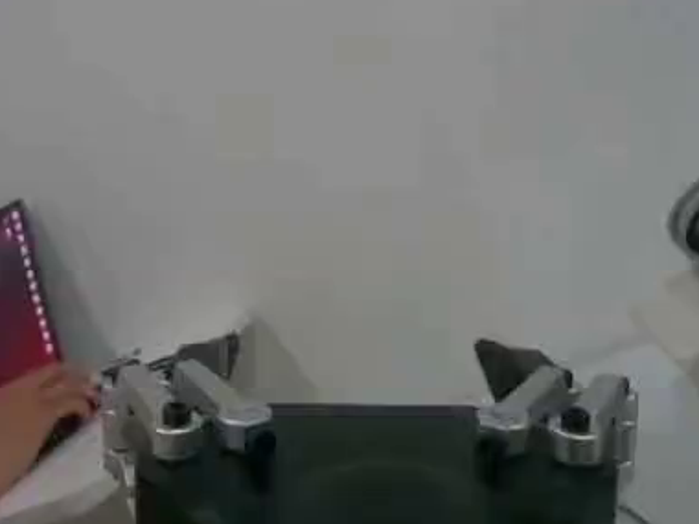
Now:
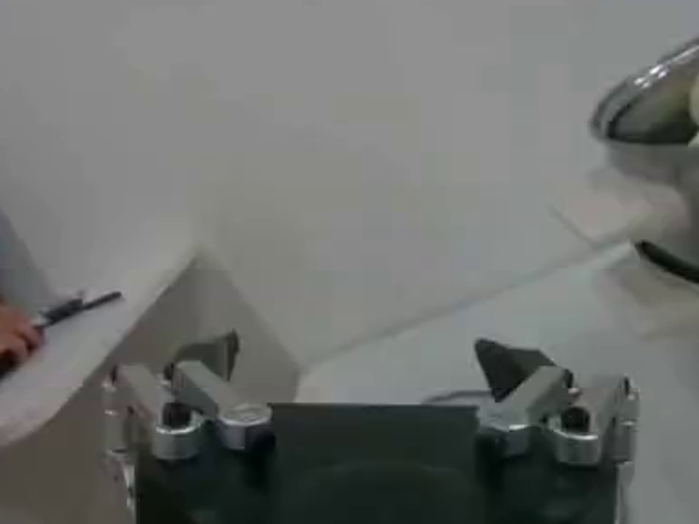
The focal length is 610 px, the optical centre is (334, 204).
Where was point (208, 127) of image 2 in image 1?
[270, 194]
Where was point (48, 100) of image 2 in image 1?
[117, 162]
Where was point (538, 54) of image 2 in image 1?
[602, 134]
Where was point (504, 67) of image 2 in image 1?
[568, 146]
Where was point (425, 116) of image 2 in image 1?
[486, 192]
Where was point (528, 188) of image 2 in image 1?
[590, 267]
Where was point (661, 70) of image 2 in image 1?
out of view
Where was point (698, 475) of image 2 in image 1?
out of view
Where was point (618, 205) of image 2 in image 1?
out of view
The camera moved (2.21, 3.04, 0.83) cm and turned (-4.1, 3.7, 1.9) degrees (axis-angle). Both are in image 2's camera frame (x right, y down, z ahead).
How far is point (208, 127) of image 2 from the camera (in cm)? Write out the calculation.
Match in image 1: (270, 194)
Lens distortion: small
With the camera's turn undone = (270, 194) rotated by (4.1, -3.7, -1.9) degrees = (228, 153)
Shift in y = 153 − 127 = 26 px
Pixels from centre = 153 − 204 = -51 px
Depth = (focal length × move down − pixels from centre × move ahead) ÷ shift = (610 × 3.04 − (-51) × 0.83) ÷ 26 = (1854.4 − (-42.33)) ÷ 26 = 1896.73 ÷ 26 = 73.0 cm
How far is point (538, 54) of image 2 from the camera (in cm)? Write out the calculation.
Match in image 1: (602, 134)
Lens distortion: small
With the camera's turn undone = (602, 134) rotated by (4.1, -3.7, -1.9) degrees = (556, 84)
Shift in y = 84 − 54 = 30 px
Pixels from centre = 84 − 204 = -120 px
Depth = (focal length × move down − pixels from centre × move ahead) ÷ shift = (610 × 3.04 − (-120) × 0.83) ÷ 30 = (1854.4 − (-99.6)) ÷ 30 = 1954 ÷ 30 = 65.1 cm
